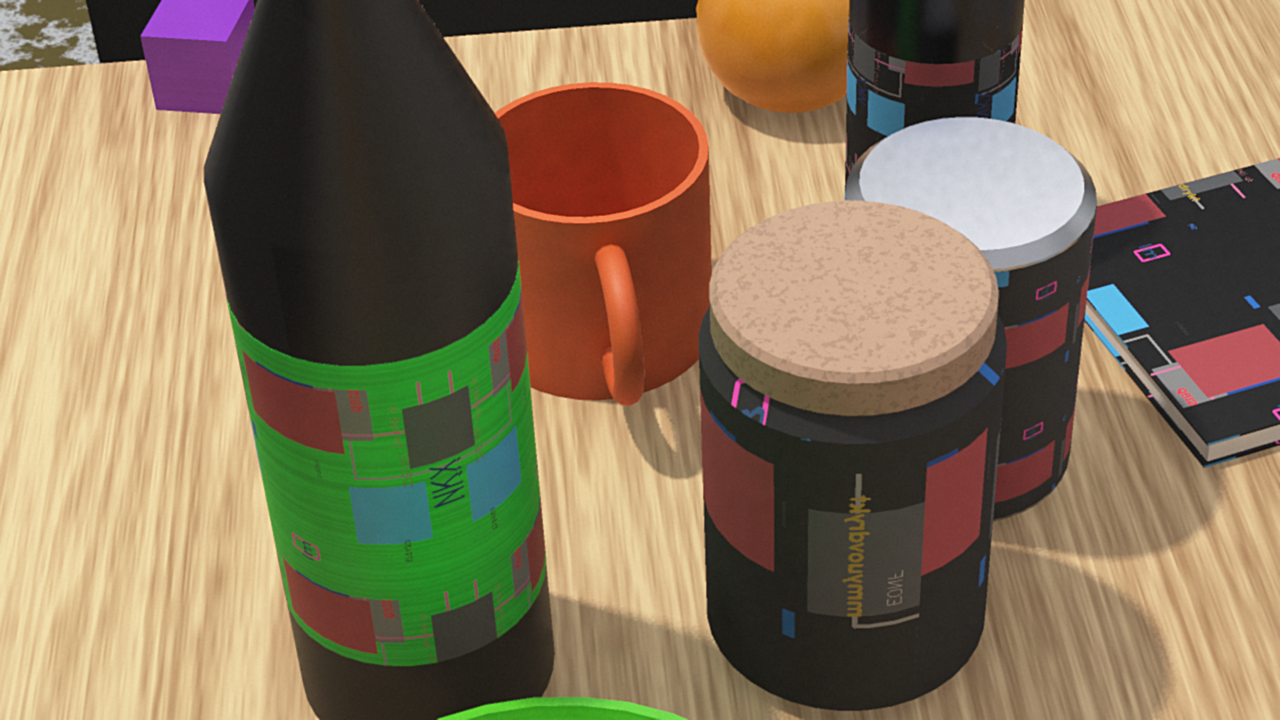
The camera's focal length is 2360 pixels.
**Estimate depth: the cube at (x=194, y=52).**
roughly 36.1 inches

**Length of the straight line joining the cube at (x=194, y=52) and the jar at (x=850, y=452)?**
roughly 15.9 inches

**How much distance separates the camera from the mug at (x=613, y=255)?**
roughly 29.5 inches

